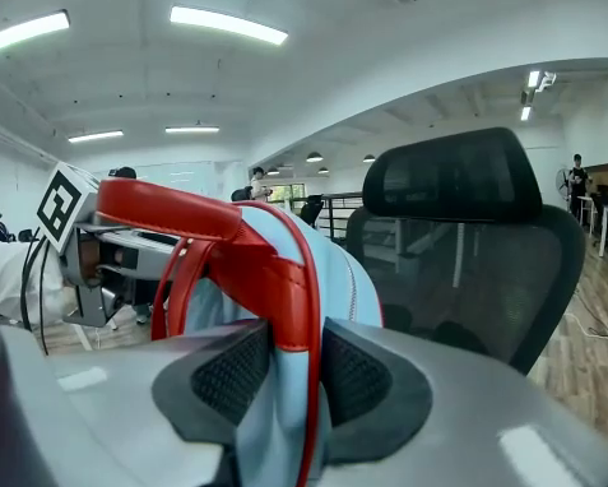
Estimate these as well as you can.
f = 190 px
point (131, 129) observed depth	3.35 m.
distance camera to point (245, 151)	5.29 m.
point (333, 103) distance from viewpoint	2.61 m.
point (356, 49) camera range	1.95 m.
